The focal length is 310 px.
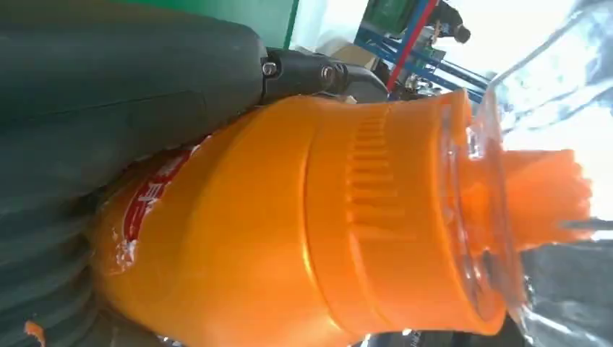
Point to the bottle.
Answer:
(303, 239)

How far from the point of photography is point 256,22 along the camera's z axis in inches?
21.45

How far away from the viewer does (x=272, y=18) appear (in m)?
0.582

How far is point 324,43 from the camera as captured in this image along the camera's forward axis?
0.882 m
